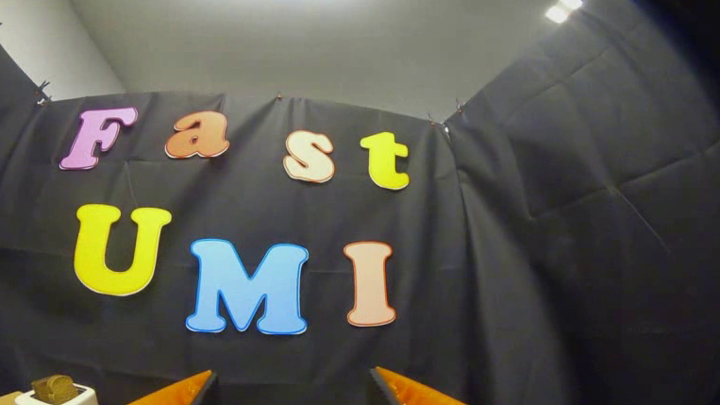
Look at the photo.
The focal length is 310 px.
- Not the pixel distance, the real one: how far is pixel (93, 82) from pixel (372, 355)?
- Around 384.0 centimeters
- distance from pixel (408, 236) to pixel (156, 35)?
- Around 308.5 centimeters
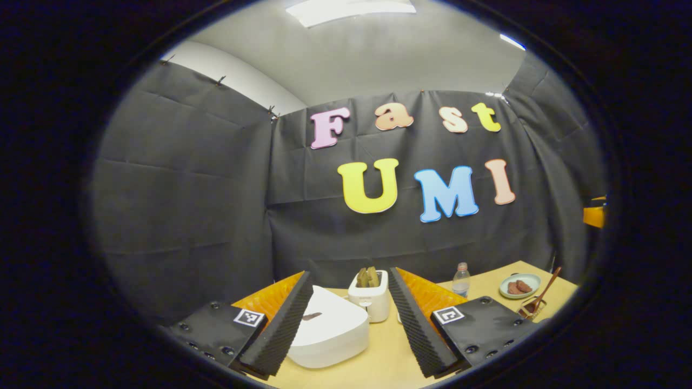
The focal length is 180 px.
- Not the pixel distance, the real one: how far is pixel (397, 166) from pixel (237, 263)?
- Around 112.8 centimeters
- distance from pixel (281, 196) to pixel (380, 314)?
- Around 96.9 centimeters
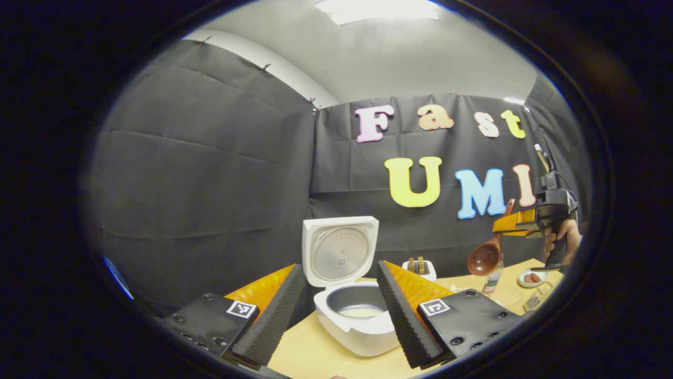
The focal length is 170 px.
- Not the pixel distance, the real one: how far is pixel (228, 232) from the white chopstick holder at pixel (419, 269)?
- Around 85.7 centimeters
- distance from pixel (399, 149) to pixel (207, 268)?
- Around 128.8 centimeters
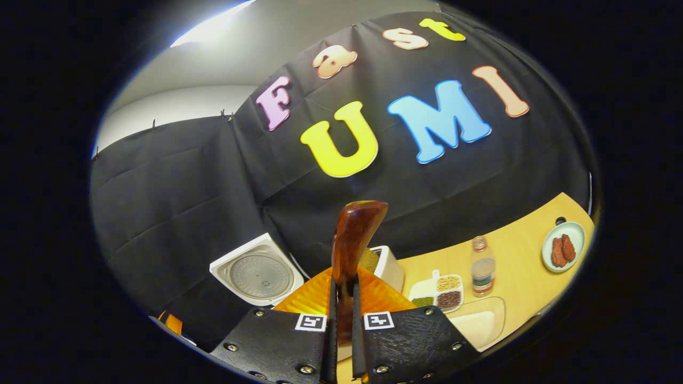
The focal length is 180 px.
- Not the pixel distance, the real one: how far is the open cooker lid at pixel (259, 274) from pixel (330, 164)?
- Around 62.7 centimeters
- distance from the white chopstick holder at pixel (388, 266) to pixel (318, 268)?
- Around 74.0 centimeters
